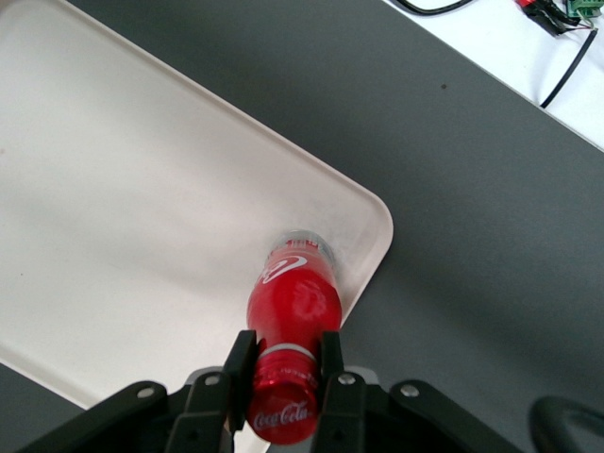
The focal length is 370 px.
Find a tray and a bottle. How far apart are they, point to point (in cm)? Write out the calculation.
Tray: pixel (149, 197), depth ≈ 30.0 cm
Bottle: pixel (294, 306), depth ≈ 16.3 cm
Offset in the image plane ≈ 13.8 cm
Depth offset = 30.0 - 16.3 = 13.7 cm
Straight-line distance = √(offset in the image plane² + depth offset²) = √(13.8² + 13.7²) = 19.4 cm
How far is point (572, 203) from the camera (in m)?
0.329
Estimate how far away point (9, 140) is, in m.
0.293
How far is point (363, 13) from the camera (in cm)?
31.6
